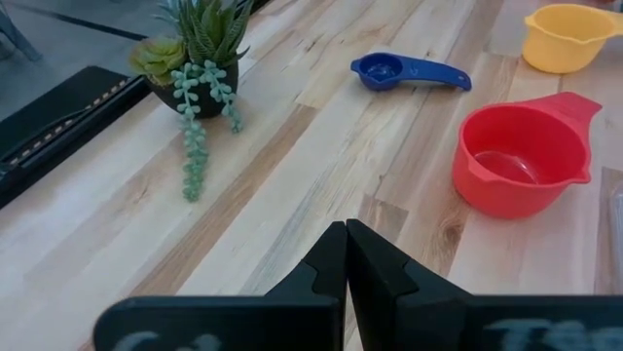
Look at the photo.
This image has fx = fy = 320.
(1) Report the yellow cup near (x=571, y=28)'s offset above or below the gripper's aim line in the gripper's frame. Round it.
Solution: Up 4 in.
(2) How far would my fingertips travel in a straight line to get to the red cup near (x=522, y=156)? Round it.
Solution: ~9 in.
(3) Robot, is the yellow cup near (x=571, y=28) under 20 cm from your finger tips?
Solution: No.
